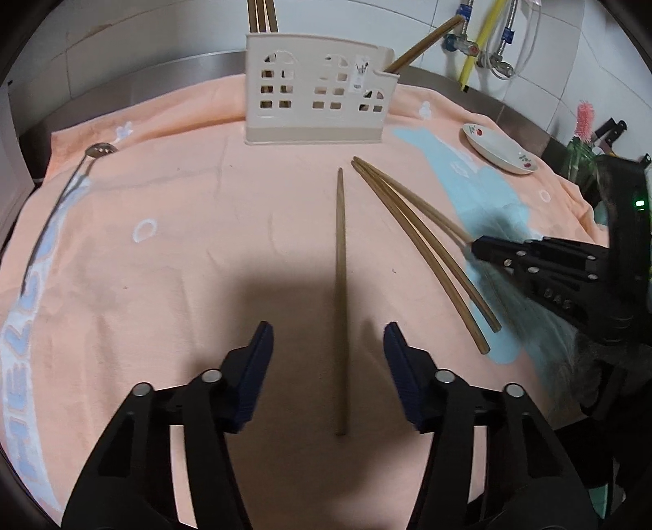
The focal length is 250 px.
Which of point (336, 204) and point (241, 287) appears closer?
point (241, 287)

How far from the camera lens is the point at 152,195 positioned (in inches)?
7.75

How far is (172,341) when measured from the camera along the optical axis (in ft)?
0.410

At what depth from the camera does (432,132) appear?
416 millimetres

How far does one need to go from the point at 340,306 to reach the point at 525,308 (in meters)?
0.180

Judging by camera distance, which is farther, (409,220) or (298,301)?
(409,220)

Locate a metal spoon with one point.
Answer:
[78, 179]

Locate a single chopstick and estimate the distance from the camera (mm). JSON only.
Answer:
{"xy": [340, 285], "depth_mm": 169}

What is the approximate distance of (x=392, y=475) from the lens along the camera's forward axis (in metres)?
0.097

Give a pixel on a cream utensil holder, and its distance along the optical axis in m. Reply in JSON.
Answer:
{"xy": [318, 92], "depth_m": 0.243}

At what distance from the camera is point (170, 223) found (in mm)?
181

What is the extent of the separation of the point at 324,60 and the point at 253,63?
0.256 ft

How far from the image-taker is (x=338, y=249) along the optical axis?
0.620 feet

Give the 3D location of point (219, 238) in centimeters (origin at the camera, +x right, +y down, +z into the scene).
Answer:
(-8.3, -1.9, 17.9)

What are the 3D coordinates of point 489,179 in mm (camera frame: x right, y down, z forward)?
(262, -136, 332)

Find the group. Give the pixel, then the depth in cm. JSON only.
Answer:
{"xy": [412, 228], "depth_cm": 21.2}

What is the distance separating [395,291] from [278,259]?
0.284ft

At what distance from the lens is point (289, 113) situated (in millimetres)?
258

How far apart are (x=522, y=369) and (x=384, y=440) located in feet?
0.421

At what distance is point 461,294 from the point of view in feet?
0.589

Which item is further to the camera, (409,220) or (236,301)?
(409,220)
